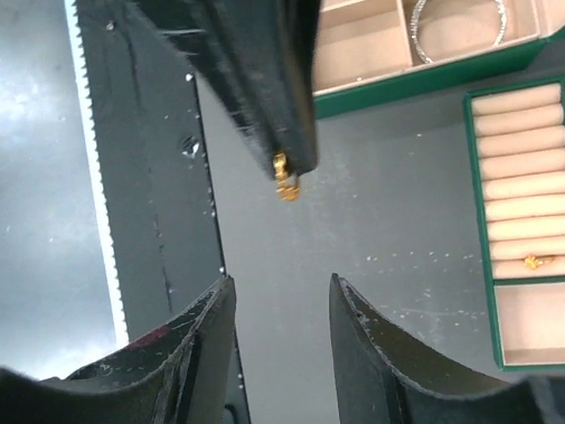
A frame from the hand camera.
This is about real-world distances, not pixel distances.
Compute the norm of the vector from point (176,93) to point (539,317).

0.373 metres

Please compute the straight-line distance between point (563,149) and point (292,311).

0.253 metres

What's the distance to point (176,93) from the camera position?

0.426 metres

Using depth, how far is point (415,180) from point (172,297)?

0.252 metres

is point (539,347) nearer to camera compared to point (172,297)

yep

